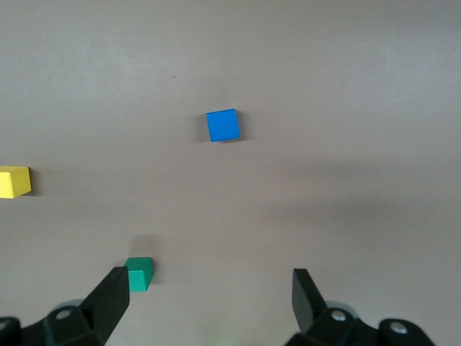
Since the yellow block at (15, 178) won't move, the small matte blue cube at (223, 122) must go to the left in the image to meet it.
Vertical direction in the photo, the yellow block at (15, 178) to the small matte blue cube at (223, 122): up.
